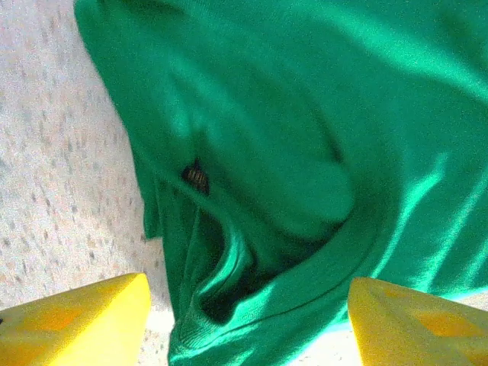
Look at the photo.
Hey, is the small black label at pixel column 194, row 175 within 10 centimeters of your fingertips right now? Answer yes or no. Yes
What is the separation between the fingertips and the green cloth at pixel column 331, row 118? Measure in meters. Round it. 0.09 meters
